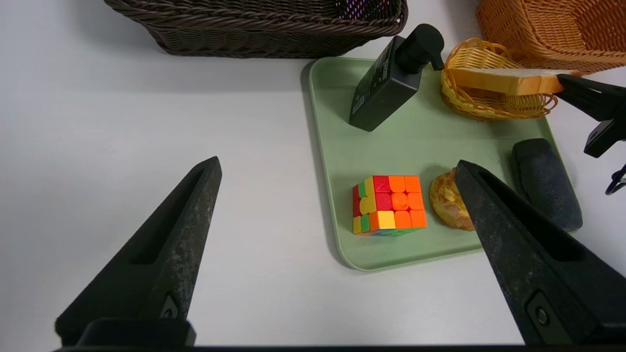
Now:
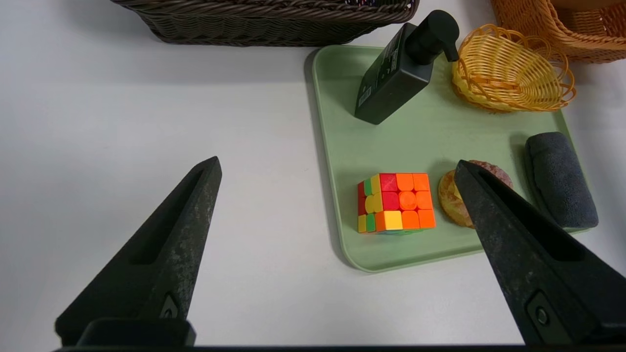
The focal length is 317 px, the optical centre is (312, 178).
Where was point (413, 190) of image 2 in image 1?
[405, 192]
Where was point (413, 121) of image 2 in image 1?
[405, 128]
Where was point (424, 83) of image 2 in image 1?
[413, 91]
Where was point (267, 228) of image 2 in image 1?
[266, 229]
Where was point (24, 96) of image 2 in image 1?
[36, 104]
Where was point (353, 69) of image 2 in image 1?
[347, 80]
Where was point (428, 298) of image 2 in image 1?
[421, 298]
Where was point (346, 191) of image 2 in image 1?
[341, 194]
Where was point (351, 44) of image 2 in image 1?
[345, 56]
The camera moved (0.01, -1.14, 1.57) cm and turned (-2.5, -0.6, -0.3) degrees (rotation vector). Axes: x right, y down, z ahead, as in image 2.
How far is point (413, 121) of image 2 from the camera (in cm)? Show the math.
Same point in image 1: (405, 128)
Lens distortion: small
Without the rotation = (405, 128) rotated by (2.5, 0.6, 0.3) degrees = (410, 114)
Disparity in y = 114 - 121 = -7 px, too small to triangulate
Depth ≈ 39.8 cm
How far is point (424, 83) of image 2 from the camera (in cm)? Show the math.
Same point in image 1: (413, 91)
Lens distortion: small
Without the rotation = (413, 91) rotated by (2.5, 0.6, 0.3) degrees = (419, 76)
Disparity in y = 76 - 83 = -7 px, too small to triangulate
Depth ≈ 28.8 cm
